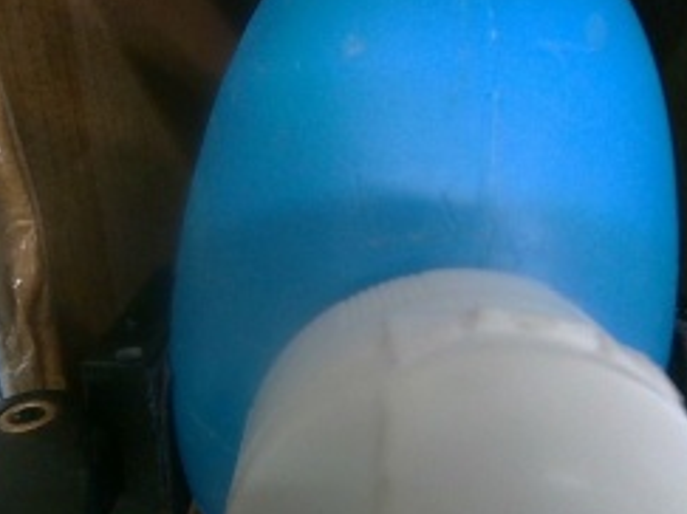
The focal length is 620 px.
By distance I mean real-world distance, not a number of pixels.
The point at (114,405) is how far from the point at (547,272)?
About 5.5 cm

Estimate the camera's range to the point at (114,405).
About 7.5 cm

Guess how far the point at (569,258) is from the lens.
About 7.2 cm

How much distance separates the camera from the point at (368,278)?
About 6.9 cm

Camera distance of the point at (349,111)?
About 6.8 cm

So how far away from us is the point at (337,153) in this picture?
About 6.8 cm

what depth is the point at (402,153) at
About 6.8 cm

